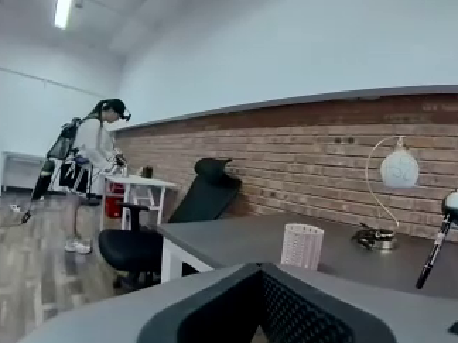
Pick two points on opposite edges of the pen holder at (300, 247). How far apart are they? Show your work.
True span ≈ 8.3 cm
Edge pixels: (283, 242), (321, 249)
Apparent span = √((321 - 283)² + (249 - 242)²) = 39 px
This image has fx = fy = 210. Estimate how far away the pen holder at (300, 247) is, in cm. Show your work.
Depth = focal length × true span / apparent span = 210 × 8.3 / 39 = 44.7 cm
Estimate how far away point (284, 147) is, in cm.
137.5
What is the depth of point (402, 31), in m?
0.85
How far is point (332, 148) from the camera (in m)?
1.17
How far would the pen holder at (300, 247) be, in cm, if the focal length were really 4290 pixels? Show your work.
Depth = focal length × true span / apparent span = 4290 × 8.3 / 39 = 913.0 cm
